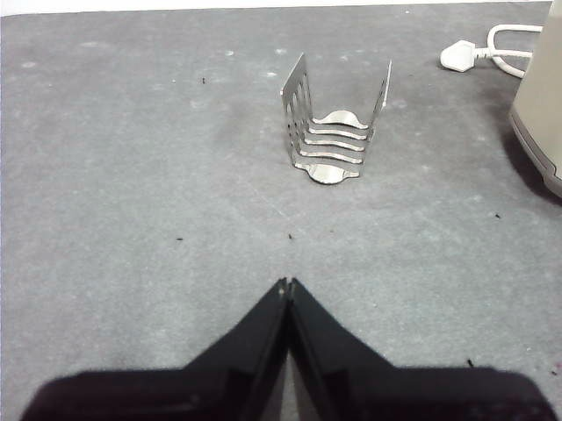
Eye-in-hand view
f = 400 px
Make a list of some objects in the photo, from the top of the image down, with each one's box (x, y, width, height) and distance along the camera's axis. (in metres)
beige appliance: [509, 0, 53, 197]; 0.303 m
white power plug: [440, 40, 36, 32]; 0.461 m
silver metal rack: [280, 54, 112, 130]; 0.337 m

